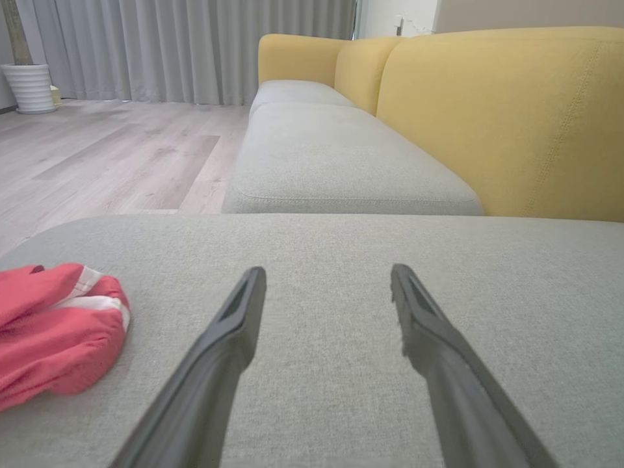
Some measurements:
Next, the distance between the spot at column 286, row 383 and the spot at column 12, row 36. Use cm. 366.5
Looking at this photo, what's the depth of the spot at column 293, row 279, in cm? 31.2
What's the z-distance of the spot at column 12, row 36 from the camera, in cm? 249.9
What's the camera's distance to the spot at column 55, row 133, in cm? 217.8
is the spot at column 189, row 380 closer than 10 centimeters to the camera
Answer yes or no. Yes.
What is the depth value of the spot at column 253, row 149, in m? 0.829
